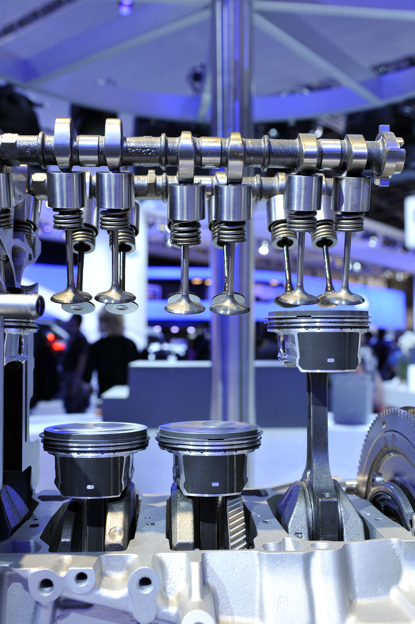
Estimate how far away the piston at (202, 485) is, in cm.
59.7
